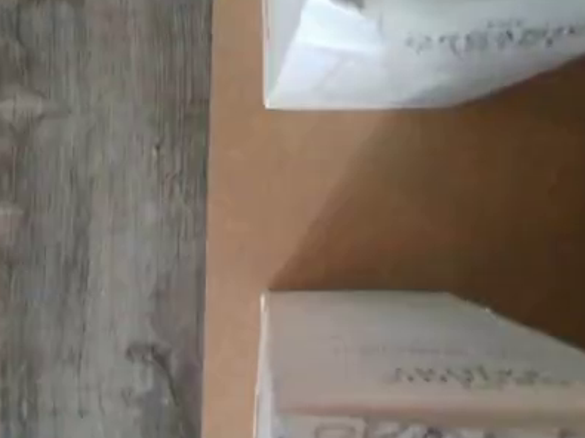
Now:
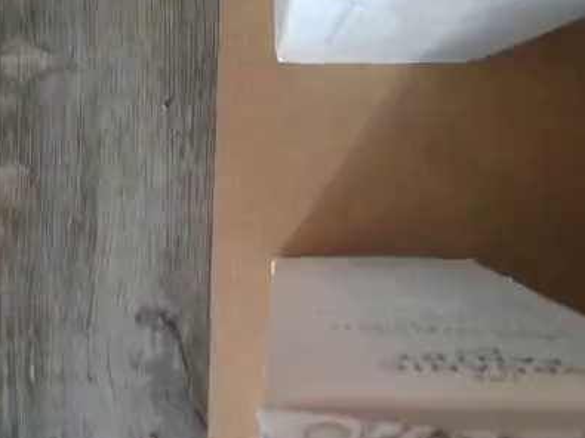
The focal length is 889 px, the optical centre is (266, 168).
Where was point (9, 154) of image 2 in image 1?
[4, 196]
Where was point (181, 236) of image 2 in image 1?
[170, 273]
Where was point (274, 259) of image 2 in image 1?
[263, 294]
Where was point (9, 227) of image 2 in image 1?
[3, 266]
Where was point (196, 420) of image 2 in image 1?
out of view
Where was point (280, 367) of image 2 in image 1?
[290, 381]
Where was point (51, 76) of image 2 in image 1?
[45, 121]
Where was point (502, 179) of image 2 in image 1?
[476, 216]
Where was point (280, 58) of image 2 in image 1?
[268, 105]
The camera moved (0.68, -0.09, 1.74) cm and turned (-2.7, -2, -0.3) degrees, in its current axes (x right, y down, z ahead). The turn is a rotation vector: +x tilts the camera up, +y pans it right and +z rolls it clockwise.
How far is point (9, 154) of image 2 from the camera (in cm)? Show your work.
Match in image 1: (4, 196)
Lens distortion: small
With the camera's turn undone = (4, 196) rotated by (2.7, 2, 0.3) degrees = (37, 153)
Parallax in x = 37 - 9 = 28 px
Pixels from centre = 37 - 266 = -229 px
Depth = (focal length * move right - pixels from centre * move ahead) / parallax = (889 * 0.68 - (-229) * 1.74) / 28 = (604.52 - (-398.46)) / 28 = 1002.98 / 28 = 35.8 cm
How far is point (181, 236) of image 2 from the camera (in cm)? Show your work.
Match in image 1: (170, 273)
Lens distortion: small
With the camera's turn undone = (170, 273) rotated by (2.7, 2, 0.3) degrees = (201, 230)
Parallax in x = 201 - 181 = 20 px
Pixels from centre = 201 - 266 = -65 px
Depth = (focal length * move right - pixels from centre * move ahead) / parallax = (889 * 0.68 - (-65) * 1.74) / 20 = (604.52 - (-113.1)) / 20 = 717.62 / 20 = 35.9 cm
